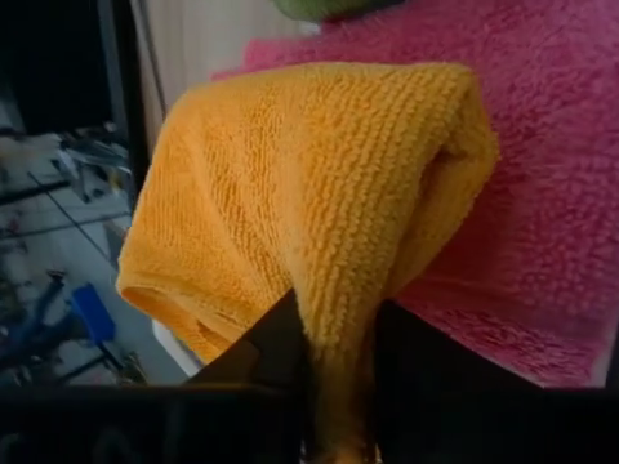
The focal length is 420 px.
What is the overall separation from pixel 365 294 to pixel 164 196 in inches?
3.46

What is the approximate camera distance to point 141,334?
3346 millimetres

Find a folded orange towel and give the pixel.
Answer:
[310, 219]

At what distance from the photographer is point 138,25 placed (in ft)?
0.994

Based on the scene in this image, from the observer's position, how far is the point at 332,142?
89mm

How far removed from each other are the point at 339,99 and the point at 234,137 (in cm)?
3.9

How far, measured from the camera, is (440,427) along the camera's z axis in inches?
2.28

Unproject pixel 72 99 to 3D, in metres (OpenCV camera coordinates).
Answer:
(-1.039, -0.580, 1.799)

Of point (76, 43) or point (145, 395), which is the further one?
point (76, 43)

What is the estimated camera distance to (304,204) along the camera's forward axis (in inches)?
3.43

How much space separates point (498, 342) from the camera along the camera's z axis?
0.172 meters

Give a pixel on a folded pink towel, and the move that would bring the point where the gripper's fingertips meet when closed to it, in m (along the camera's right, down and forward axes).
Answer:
[580,193], offset (0.084, -0.033, 0.032)

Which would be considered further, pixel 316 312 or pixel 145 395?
pixel 316 312

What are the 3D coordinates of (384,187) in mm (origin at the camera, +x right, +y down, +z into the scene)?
(15, -9, 84)

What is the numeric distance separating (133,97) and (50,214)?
11.926 feet

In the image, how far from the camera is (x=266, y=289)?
111mm

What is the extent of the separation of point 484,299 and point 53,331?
13.896 feet

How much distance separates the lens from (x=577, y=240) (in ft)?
0.484

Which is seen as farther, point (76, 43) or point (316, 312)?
point (76, 43)
